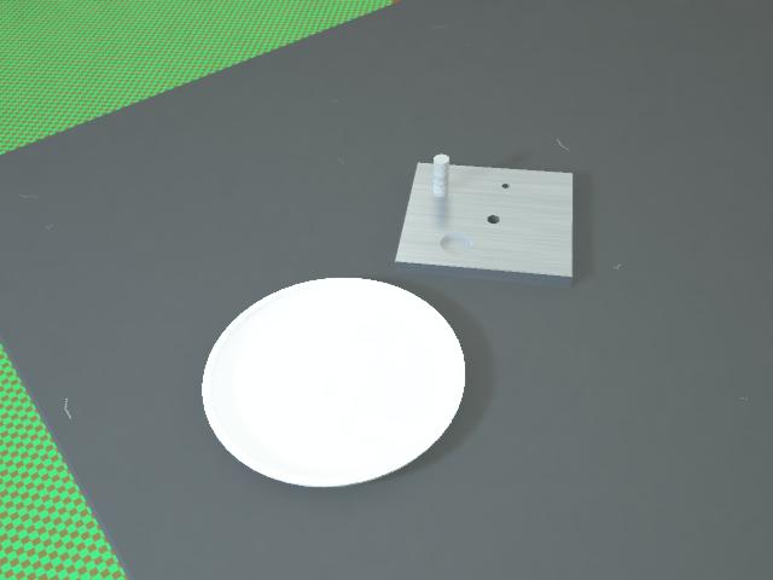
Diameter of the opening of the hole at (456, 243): 0.7 inches
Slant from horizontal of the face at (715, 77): 0°
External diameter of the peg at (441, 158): 0.4 inches
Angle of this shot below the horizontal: 45°
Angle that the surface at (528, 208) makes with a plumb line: 90°
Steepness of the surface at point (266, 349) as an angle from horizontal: 0°
